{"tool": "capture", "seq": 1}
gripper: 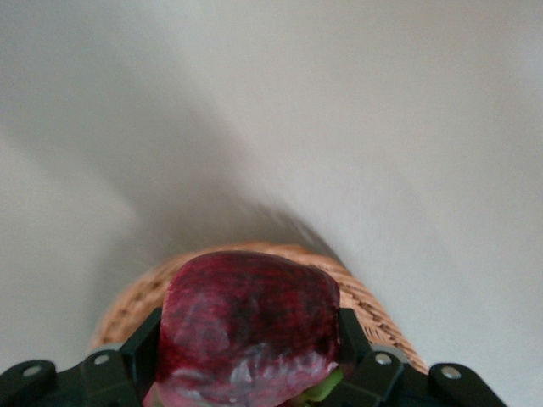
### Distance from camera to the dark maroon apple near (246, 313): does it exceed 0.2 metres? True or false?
false

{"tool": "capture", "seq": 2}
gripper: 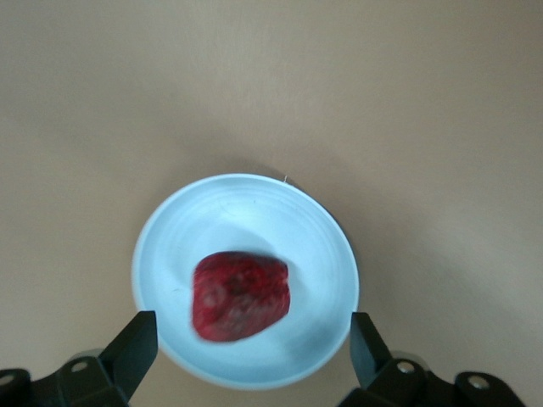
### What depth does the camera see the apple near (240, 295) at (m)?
about 0.237 metres

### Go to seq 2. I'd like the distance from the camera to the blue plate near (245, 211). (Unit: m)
about 0.290 metres

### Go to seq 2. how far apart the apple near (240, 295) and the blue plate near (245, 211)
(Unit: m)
about 0.080 metres

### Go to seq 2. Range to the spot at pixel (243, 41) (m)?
about 0.271 metres

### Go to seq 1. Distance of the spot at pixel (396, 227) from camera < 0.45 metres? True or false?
true

